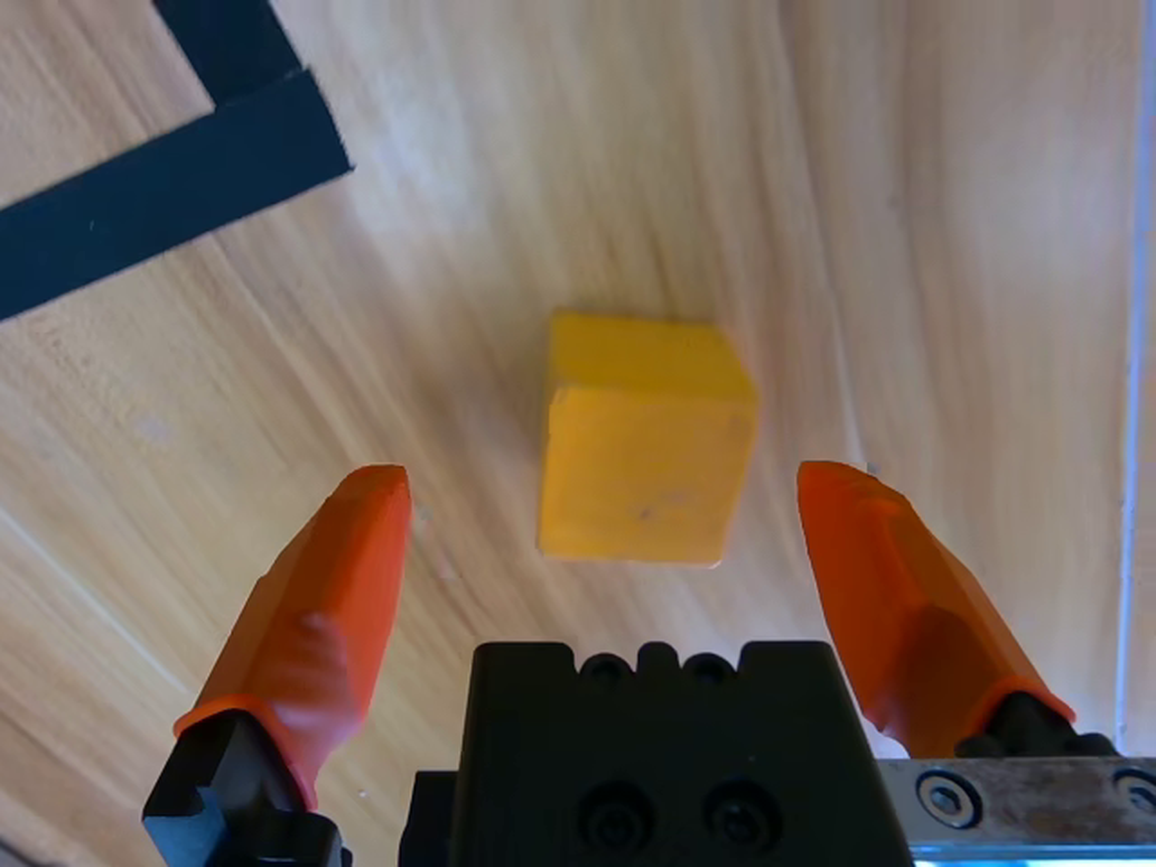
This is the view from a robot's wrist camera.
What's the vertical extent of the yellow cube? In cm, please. 3.9
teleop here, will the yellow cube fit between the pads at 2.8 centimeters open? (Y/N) N
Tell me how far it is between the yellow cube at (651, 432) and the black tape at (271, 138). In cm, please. 9.6
